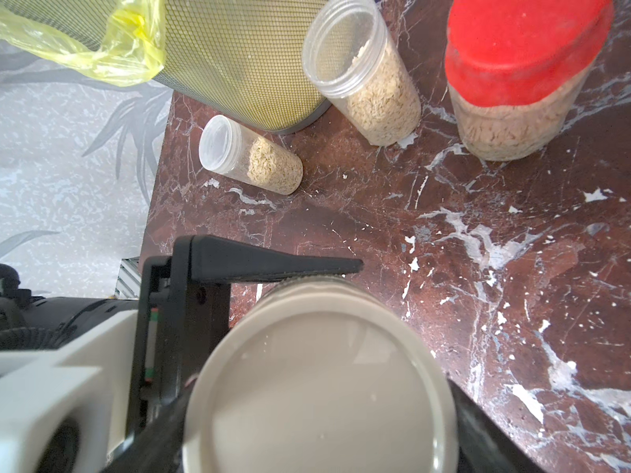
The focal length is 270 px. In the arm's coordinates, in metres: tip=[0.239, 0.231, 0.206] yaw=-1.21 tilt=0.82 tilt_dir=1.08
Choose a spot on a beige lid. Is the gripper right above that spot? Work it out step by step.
Beige lid: pixel (318, 380)
Spot straight below the gripper: (320, 389)
Gap right in the picture ≈ 0.011 m
Gap up in the picture ≈ 0.011 m
Picture right, in the arm's axes = (cos(yaw), sin(yaw)) = (cos(-1.21), sin(-1.21)) = (0.353, -0.936)
Picture up, in the arm's axes = (-sin(yaw), cos(yaw)) = (0.936, 0.353)
Move = gap right * picture right + gap up * picture up = 0.011 * (0.353, -0.936) + 0.011 * (0.936, 0.353) = (0.014, -0.006) m
Target = tip + move = (0.239, 0.231) + (0.014, -0.006) = (0.253, 0.225) m
Distance to move = sqrt(0.014^2 + (-0.006)^2) = 0.015 m
Lined up (within 0.02 m)? 0.015 < 0.02, so yes
